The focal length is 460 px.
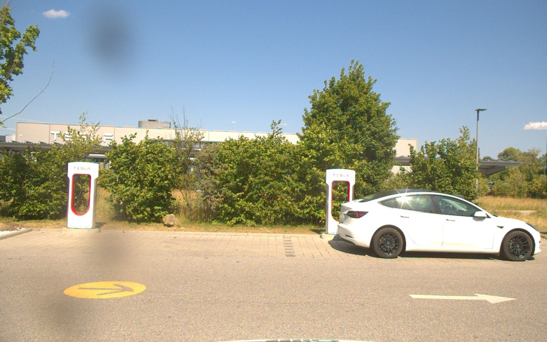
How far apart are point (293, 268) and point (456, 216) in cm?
418

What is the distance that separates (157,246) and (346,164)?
6893mm

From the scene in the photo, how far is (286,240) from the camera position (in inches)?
468

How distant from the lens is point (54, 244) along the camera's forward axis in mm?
10570

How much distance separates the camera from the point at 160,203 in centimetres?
1512

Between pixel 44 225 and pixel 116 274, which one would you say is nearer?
pixel 116 274

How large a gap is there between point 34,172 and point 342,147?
9817mm

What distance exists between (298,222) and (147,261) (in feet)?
25.1

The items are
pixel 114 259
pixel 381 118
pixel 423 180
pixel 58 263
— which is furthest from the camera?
pixel 381 118

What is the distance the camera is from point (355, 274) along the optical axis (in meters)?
7.87

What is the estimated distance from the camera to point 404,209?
9977mm

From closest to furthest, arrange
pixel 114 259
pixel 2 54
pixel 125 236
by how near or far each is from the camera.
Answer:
pixel 114 259, pixel 125 236, pixel 2 54

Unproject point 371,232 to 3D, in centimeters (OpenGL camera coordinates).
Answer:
(205, -134, -1005)

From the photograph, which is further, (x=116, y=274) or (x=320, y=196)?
(x=320, y=196)

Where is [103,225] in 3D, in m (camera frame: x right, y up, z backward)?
(-5.12, -1.61, -13.48)

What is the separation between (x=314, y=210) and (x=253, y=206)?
2082 millimetres

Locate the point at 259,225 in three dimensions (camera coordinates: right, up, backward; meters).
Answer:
(-0.58, -1.74, -14.63)

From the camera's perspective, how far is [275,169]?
14518 millimetres

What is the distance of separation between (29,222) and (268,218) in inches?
291

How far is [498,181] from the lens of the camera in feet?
116

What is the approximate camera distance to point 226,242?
11.5 meters

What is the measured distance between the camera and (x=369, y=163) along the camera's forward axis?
56.9 feet
